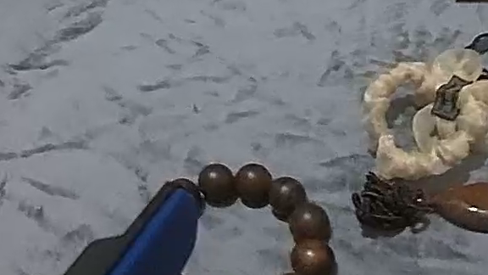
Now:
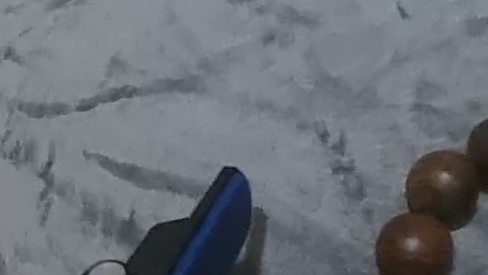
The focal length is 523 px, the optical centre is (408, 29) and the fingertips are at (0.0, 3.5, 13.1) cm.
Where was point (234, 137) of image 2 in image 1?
[96, 170]
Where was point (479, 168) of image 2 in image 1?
[202, 190]
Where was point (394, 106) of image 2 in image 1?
[177, 159]
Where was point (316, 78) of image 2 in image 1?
[142, 142]
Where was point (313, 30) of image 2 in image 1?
[146, 117]
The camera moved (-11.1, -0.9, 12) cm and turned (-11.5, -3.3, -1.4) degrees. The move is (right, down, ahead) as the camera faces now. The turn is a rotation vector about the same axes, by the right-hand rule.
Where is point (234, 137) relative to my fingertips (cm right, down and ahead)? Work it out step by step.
In image 1: (96, 170)
Lens distortion: too large to triangulate
Estimated depth ≈ 15.5 cm
Right of the camera ≈ -5.4 cm
Down from the camera ≈ 3.4 cm
From the fingertips = (right, down, depth) - fingertips = (-5.4, 3.4, 15.5) - (0.0, 3.5, 13.1) = (-5.4, -0.1, 2.4) cm
Between the fingers? no
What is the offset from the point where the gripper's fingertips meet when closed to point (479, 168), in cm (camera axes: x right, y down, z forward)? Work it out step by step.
In image 1: (202, 190)
Lens distortion: too large to triangulate
Estimated depth ≈ 13.8 cm
Right of the camera = (x - centre x) · depth / focal length = (479 - 408) · 13.8 / 523 = 1.9 cm
Down from the camera = (y - centre y) · depth / focal length = (168 - 29) · 13.8 / 523 = 3.7 cm
From the fingertips = (right, down, depth) - fingertips = (1.9, 3.7, 13.8) - (0.0, 3.5, 13.1) = (1.9, 0.2, 0.7) cm
Between the fingers? maybe
